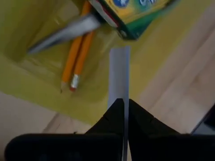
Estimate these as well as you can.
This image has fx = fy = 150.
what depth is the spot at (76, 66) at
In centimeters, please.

From the viewpoint of this photo, the spot at (76, 66) is 15 centimeters away.

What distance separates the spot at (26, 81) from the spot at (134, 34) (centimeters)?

Measured point to point, the spot at (26, 81) and the spot at (134, 34) are 11 centimeters apart.

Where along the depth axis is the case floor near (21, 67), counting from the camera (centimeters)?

The case floor near (21, 67) has a depth from the camera of 13 centimeters.

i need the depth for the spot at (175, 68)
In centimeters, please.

The spot at (175, 68) is at a depth of 23 centimeters.

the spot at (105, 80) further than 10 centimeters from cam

Yes

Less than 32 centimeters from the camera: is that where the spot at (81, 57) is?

Yes

